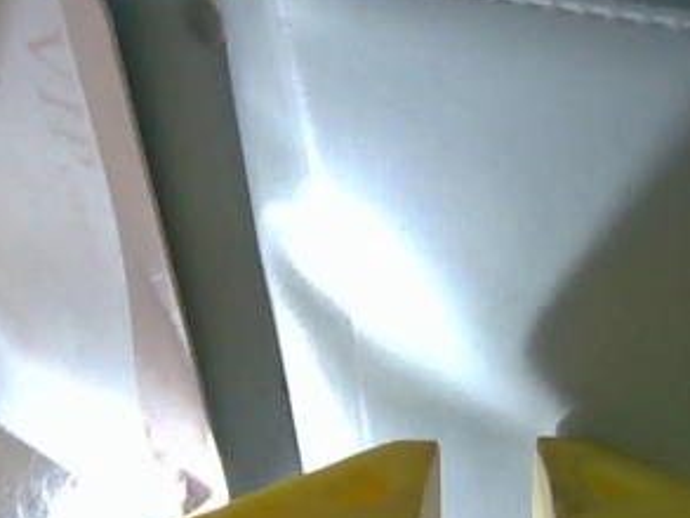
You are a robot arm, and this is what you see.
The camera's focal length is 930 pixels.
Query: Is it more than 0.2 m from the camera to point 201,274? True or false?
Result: false
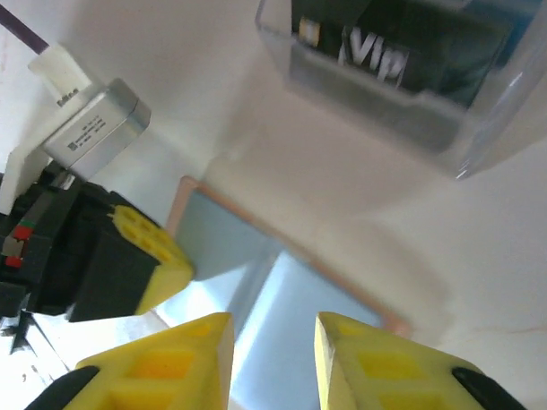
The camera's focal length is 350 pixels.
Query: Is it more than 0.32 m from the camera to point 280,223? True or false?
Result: false
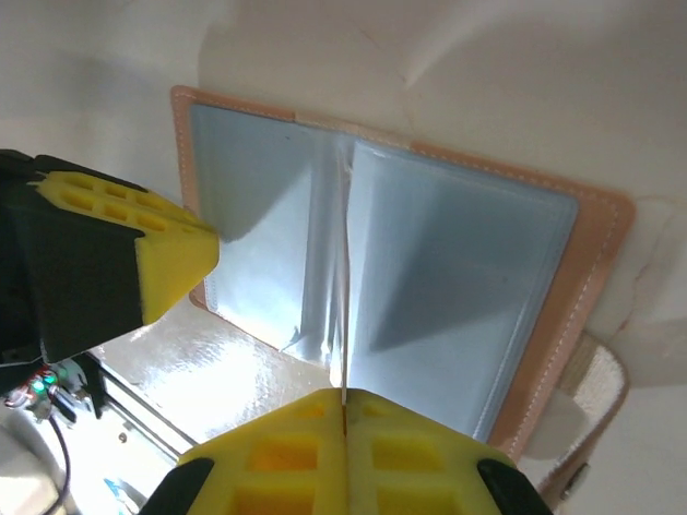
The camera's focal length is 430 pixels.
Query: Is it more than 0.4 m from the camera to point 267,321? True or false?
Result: false
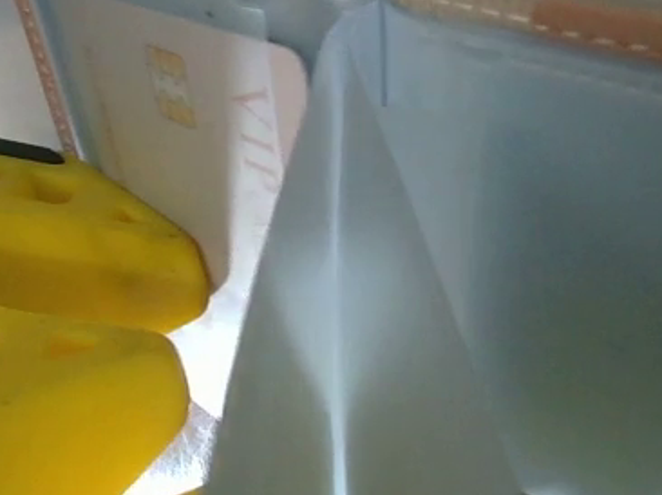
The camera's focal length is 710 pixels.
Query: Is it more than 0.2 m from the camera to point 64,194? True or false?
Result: false
